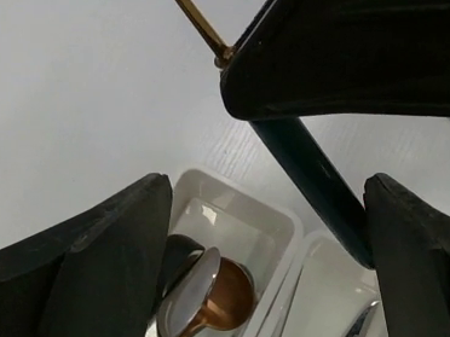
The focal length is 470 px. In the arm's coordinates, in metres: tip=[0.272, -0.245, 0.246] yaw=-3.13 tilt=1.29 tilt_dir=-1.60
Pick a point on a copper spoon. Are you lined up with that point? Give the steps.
Copper spoon: at (229, 304)
Spot straight below the gripper: (266, 178)
Error right in the image ~ -0.009 m
Error up in the image ~ -0.031 m
Image right, in the arm's axes = (cos(yaw), sin(yaw)) = (cos(-3.13), sin(-3.13)) = (-1.000, -0.012)
Image up, in the arm's axes = (-sin(yaw), cos(yaw)) = (0.012, -1.000)
Move = error right * image right + error up * image up = -0.009 * (-1.000, -0.012) + (-0.031) * (0.012, -1.000) = (0.009, 0.031) m
Goal = tip + move = (0.272, -0.245) + (0.009, 0.031) = (0.281, -0.214) m
Distance to move = sqrt(0.009**2 + 0.031**2) = 0.032 m
Lined up (within 0.02 m)? 0.032 >= 0.02, so no
